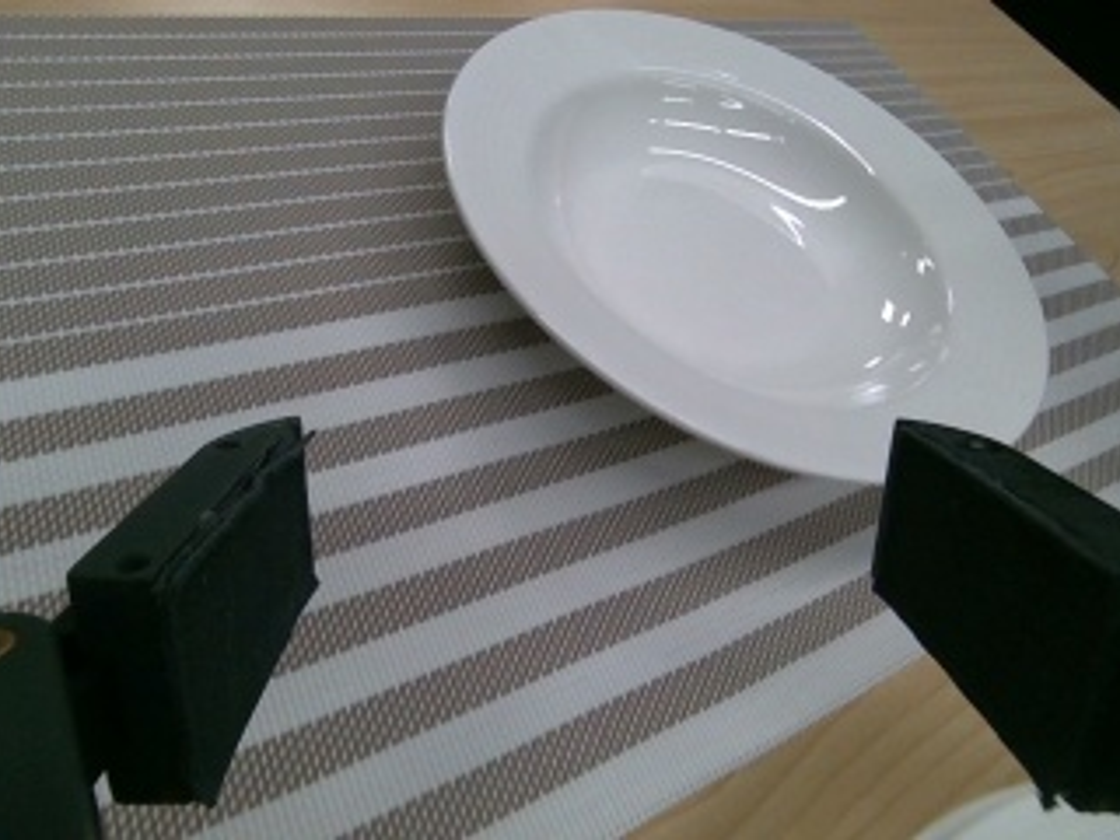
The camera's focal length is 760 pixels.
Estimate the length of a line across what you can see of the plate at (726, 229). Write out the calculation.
Actual size: about 20.5 cm
Edges: (471, 62), (1021, 429)
Size in the image = sqrt((1021 - 471)^2 + (429 - 62)^2) = 661 px
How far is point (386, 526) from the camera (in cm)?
18.9
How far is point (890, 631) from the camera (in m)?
0.216
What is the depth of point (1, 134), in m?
0.223
